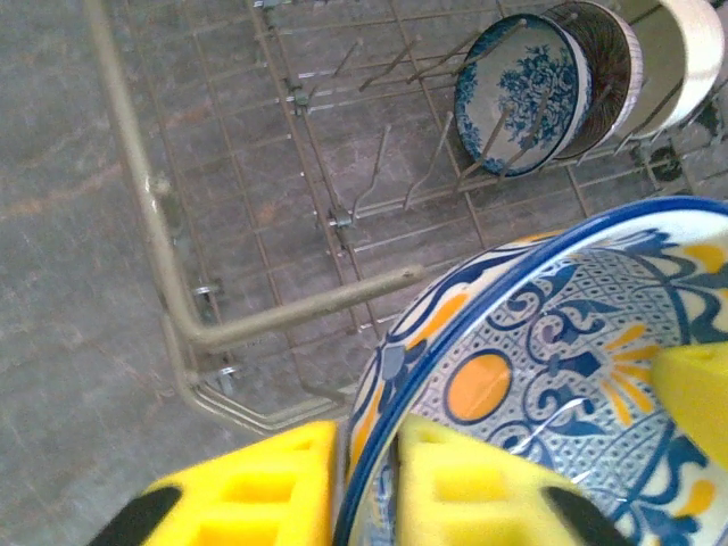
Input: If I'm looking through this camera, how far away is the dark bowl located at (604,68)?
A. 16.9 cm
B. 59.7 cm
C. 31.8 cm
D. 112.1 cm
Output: C
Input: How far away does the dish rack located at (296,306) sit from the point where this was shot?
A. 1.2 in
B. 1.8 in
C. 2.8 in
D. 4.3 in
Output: D
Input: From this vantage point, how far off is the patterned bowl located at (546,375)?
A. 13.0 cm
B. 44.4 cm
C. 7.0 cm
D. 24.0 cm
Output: A
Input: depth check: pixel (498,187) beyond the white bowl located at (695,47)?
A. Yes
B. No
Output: A
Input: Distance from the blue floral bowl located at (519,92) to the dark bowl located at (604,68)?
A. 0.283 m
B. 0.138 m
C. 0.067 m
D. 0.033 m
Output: C
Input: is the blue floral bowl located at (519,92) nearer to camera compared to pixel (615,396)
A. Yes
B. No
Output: B
